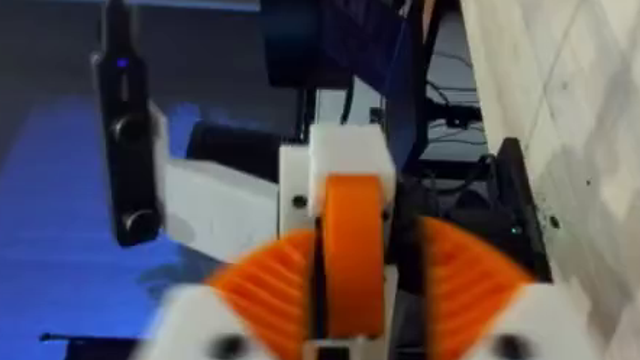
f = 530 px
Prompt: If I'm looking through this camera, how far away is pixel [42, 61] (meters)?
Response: 3.048 meters.

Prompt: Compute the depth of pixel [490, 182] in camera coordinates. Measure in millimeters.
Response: 499 millimeters.

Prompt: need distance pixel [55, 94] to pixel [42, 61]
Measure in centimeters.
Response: 26.1 centimeters.

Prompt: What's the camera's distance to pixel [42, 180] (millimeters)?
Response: 2623 millimeters.

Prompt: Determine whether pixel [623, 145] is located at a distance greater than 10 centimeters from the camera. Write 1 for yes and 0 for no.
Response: 1

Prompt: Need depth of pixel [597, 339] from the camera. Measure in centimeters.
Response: 31.0 centimeters.

